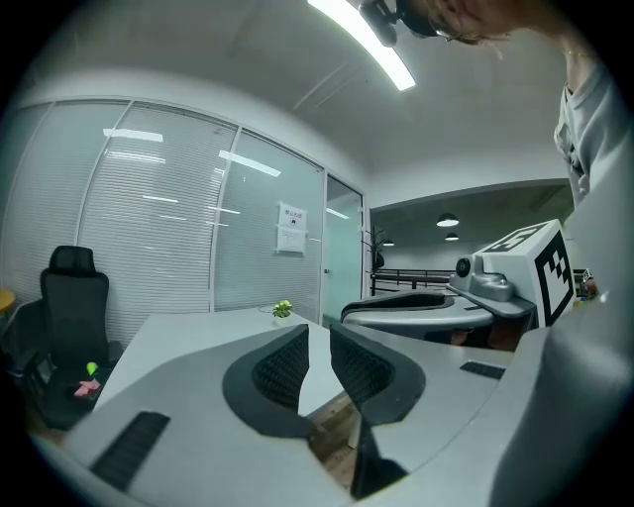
[request] Check whether the distance from the camera to pixel (x=381, y=210) is below 3.2 ft. True or false?
[reply] False.
[request] Pixel (x=297, y=128): less than 2 ft from camera? True or false?
[reply] False.
[request] the depth at pixel (x=324, y=204)? I need it in feet. Round it. Number only.
[reply] 6
[request] how far is pixel (x=381, y=210) from pixel (x=205, y=262) in real life
I need it in feet. Round it. Number only.
[reply] 8
[request] What distance is pixel (x=332, y=150) from the camera at? I need it in feet. Round it. Number only.
[reply] 6
[request] Which one's further back, pixel (x=231, y=247) or pixel (x=205, y=262)?
[reply] pixel (x=231, y=247)
